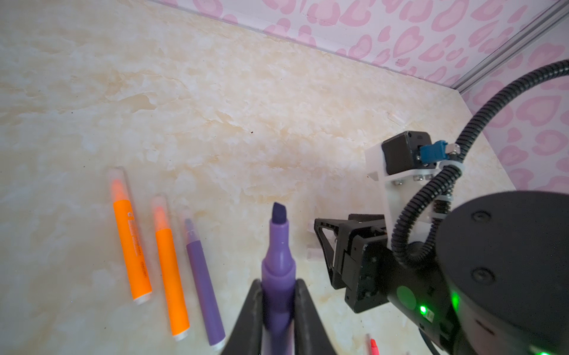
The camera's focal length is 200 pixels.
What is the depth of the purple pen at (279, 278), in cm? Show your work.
True size ≈ 1.4 cm
Edge pixels: (261, 278), (295, 278)
Apparent size = 295 − 261 = 34 px
Depth = focal length × true size ÷ apparent size = 200 × 1.4 ÷ 34 = 8.2 cm
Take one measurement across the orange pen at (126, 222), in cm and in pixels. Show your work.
True size ≈ 14.0 cm
Edge pixels: (114, 168), (144, 301)
Apparent size = √((144 − 114)² + (301 − 168)²) = 136 px
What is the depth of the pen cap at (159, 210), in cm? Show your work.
True size ≈ 4.0 cm
Edge pixels: (157, 194), (163, 229)
Apparent size = √((163 − 157)² + (229 − 194)²) = 36 px
Depth = focal length × true size ÷ apparent size = 200 × 4.0 ÷ 36 = 22.2 cm
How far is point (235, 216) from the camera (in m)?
0.25
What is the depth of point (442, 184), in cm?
13.1
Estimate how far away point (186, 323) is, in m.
0.19
